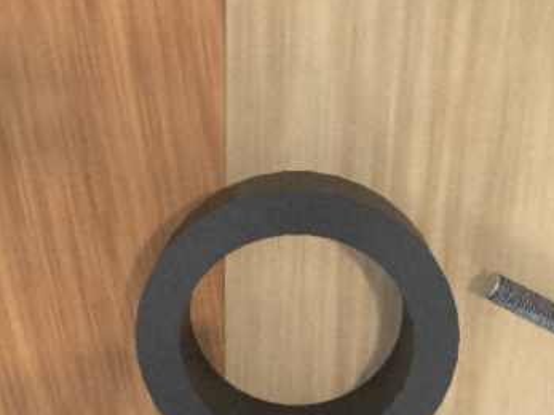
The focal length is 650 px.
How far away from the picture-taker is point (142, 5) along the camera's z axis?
206 mm

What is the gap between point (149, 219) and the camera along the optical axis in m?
0.227

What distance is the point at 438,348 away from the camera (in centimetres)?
21.1

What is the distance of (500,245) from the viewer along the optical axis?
225 mm

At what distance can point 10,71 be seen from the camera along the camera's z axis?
0.700ft
